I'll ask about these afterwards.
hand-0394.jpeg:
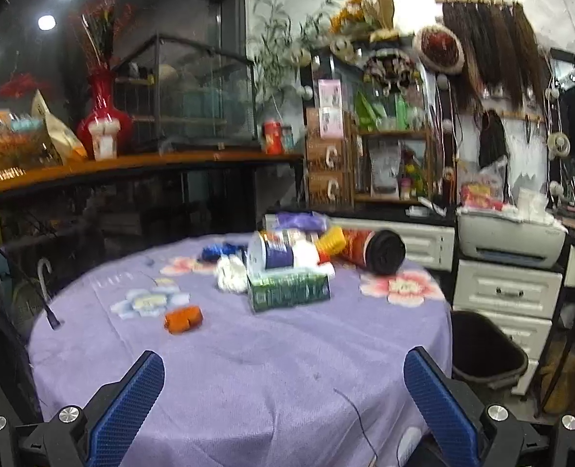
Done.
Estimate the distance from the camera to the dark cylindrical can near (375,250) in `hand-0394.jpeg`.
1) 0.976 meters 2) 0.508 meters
2
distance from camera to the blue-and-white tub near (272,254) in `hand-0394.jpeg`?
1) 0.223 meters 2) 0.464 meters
2
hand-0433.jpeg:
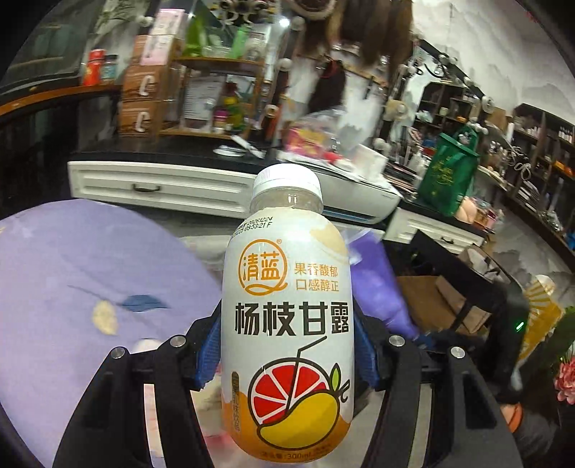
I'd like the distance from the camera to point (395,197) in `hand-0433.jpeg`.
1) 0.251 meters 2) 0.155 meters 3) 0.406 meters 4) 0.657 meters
4
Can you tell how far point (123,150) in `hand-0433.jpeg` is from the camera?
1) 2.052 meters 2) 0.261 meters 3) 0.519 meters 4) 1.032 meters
3
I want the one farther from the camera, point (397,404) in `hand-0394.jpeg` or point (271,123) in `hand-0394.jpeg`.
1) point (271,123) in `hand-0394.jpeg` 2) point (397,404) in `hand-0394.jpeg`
1
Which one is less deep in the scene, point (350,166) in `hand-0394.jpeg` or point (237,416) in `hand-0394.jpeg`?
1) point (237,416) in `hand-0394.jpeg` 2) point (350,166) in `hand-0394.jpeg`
1
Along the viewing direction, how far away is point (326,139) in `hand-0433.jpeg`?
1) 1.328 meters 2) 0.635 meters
2
